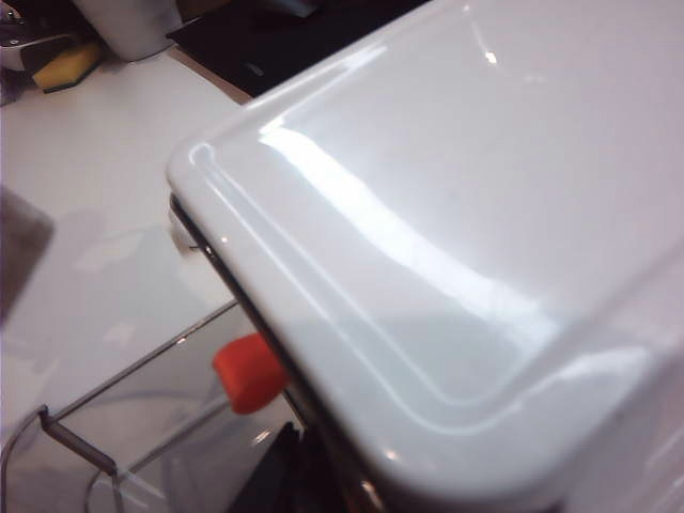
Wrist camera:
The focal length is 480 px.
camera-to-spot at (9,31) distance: 80 centimeters
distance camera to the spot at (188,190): 12 centimeters
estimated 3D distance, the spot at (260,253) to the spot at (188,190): 3 centimeters
